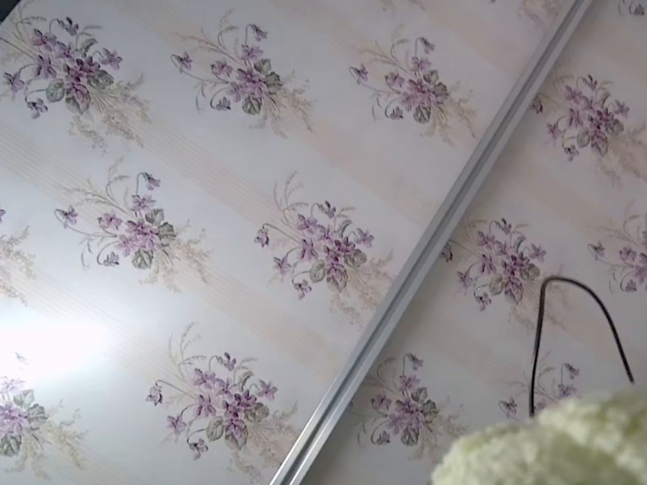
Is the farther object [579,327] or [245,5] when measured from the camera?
[245,5]

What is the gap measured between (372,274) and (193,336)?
0.223 m

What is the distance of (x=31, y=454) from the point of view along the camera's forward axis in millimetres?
674

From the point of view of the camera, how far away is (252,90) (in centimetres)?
68.7

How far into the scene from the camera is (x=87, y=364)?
677 mm

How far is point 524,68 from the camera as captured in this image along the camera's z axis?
0.656 meters

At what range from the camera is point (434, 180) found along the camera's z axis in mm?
658

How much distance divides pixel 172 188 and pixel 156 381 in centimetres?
21.5

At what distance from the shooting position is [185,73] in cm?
69.3

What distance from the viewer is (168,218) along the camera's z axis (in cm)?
68.3

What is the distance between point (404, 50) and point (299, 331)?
0.366 meters

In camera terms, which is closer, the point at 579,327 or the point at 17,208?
the point at 579,327

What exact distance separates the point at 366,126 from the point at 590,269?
1.145ft

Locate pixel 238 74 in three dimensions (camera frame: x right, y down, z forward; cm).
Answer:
(-9.7, -19.6, 69.0)

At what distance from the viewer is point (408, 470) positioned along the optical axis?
2.088 ft

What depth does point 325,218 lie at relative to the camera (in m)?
0.669

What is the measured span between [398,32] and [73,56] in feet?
1.277

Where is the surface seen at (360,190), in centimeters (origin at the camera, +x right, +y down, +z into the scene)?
(5.3, -6.2, 66.7)

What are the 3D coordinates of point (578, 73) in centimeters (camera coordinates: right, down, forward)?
(35.3, -22.0, 65.0)

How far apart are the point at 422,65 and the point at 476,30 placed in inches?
3.52
